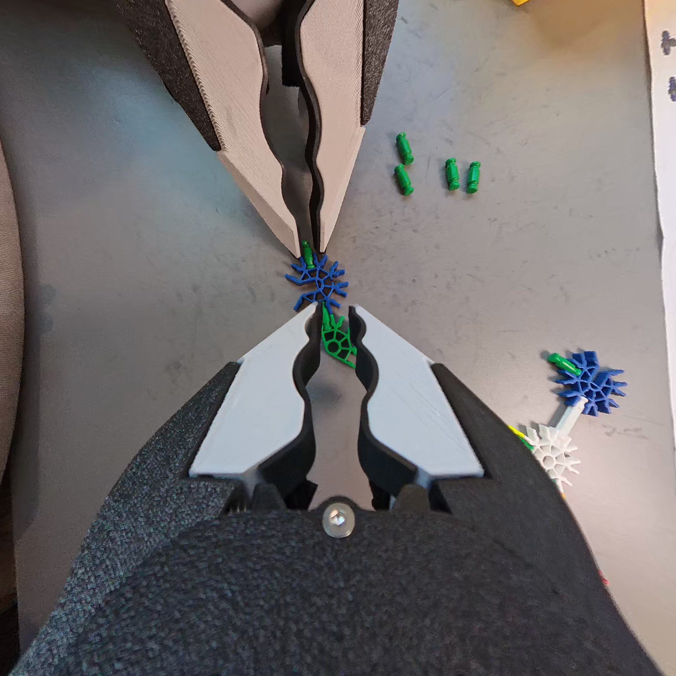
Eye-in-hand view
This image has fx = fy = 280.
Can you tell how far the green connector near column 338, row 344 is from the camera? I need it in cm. 16.4
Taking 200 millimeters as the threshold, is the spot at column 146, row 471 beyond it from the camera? no
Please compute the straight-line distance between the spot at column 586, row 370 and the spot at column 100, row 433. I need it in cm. 28.6
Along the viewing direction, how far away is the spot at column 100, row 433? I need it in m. 0.165
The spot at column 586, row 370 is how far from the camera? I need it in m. 0.166
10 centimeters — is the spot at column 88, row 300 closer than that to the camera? no
